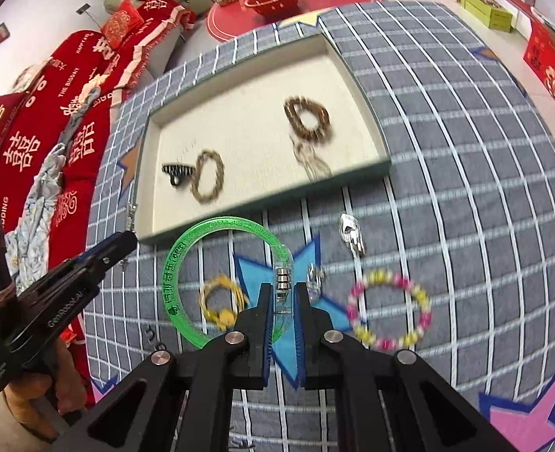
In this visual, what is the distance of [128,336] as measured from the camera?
0.874 feet

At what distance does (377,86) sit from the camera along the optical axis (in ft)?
0.72

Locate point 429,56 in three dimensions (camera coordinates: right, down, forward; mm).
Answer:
(193, -217, 203)

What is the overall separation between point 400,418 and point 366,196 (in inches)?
7.03

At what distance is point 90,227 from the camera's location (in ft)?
1.21

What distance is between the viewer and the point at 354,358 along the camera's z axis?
0.201 feet

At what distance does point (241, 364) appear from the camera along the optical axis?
0.07 metres

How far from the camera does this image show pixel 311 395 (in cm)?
17.1

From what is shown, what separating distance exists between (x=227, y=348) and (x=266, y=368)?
0.045 feet

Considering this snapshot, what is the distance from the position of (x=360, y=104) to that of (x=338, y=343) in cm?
22.2

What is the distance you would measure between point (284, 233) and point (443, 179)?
15.5 cm

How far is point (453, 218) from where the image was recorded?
0.539 feet

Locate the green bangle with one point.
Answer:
(194, 272)

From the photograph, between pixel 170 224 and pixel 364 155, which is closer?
pixel 364 155

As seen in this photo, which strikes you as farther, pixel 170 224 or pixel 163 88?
pixel 163 88

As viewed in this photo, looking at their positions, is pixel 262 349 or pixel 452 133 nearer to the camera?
pixel 262 349

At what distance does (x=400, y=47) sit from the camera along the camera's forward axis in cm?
22.1

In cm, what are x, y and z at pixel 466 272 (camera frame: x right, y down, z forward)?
(15.5, 3.8, 15.0)

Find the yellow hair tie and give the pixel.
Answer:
(223,304)
